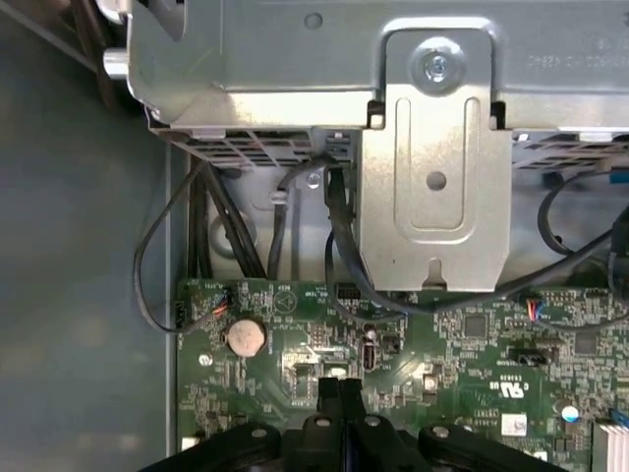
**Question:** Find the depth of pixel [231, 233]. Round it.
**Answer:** 22 centimeters

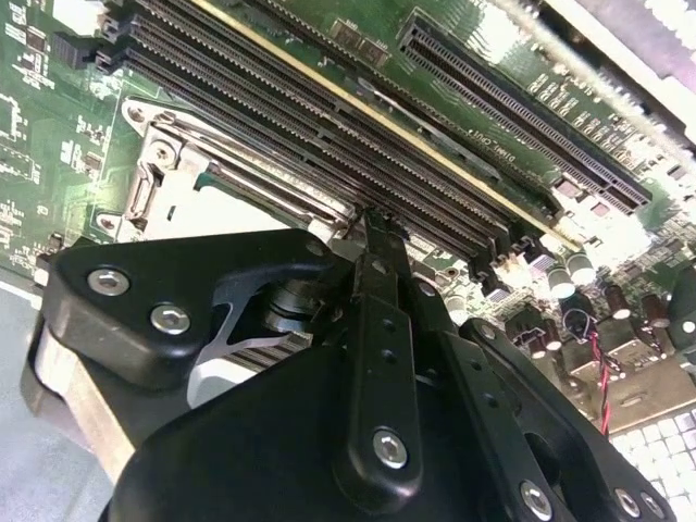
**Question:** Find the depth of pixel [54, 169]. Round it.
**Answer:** 16 centimeters

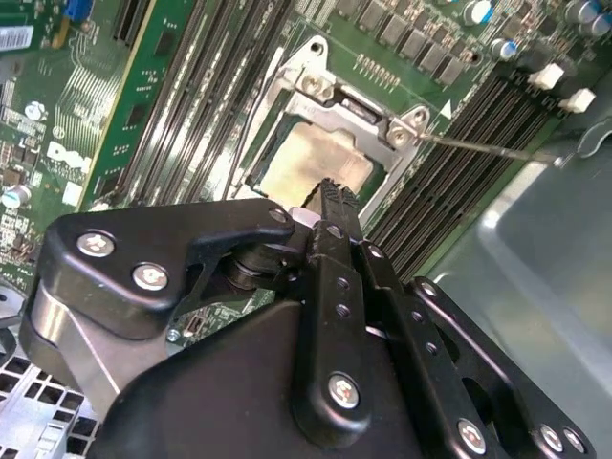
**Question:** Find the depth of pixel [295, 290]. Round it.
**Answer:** 10 centimeters

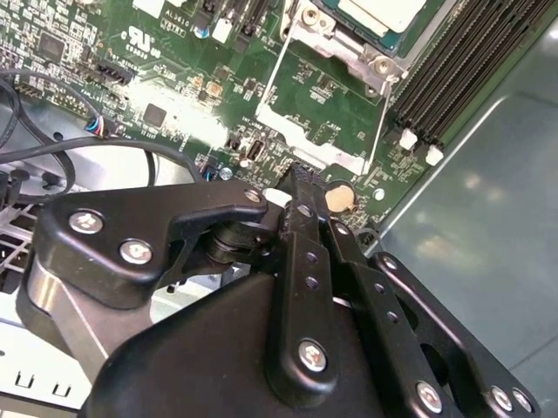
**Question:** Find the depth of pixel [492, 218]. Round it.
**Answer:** 17 centimeters

